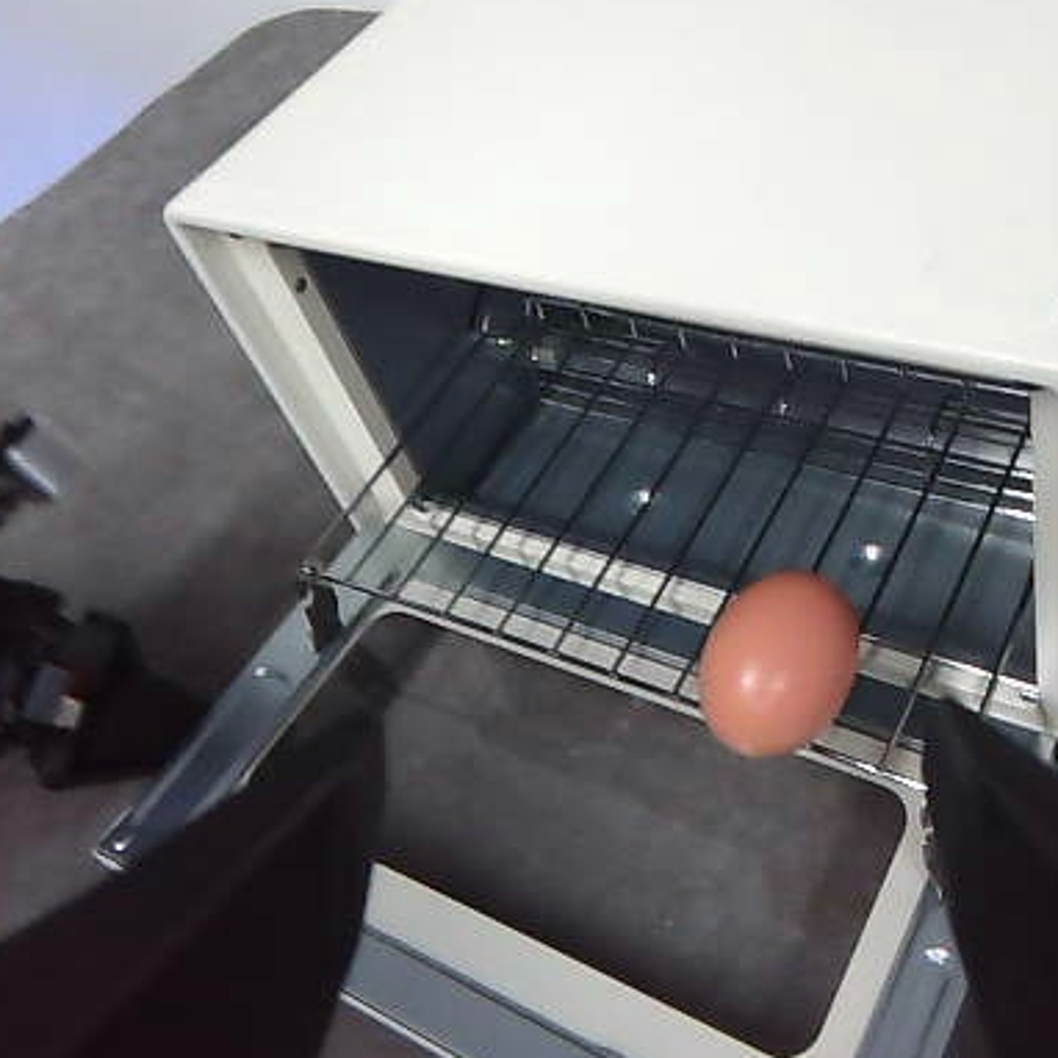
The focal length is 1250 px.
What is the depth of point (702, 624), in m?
0.46
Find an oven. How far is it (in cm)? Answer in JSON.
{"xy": [907, 90], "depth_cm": 36.9}
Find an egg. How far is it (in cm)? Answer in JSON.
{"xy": [785, 663], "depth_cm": 36.9}
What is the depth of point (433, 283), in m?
0.51
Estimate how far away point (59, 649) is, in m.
0.45
